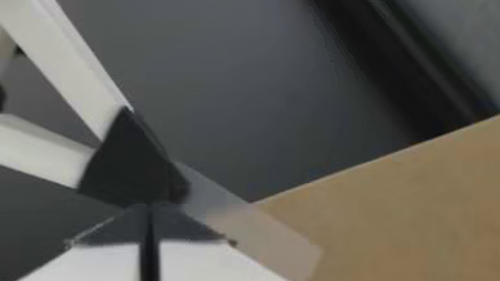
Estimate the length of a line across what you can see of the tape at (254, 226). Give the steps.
Real size ≈ 4.2 cm
Edge pixels: (190, 191), (315, 270)
Apparent size = √((315 − 190)² + (270 − 191)²) = 148 px
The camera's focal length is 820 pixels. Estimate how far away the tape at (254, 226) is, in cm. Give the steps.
Distance from the camera = focal length × real size ÷ apparent size = 820 × 4.2 ÷ 148 = 23.3 cm
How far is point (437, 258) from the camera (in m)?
0.239
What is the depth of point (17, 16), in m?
0.222
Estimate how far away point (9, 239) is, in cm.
37.2
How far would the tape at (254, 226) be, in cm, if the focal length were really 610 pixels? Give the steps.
Distance from the camera = focal length × real size ÷ apparent size = 610 × 4.2 ÷ 148 = 17.3 cm
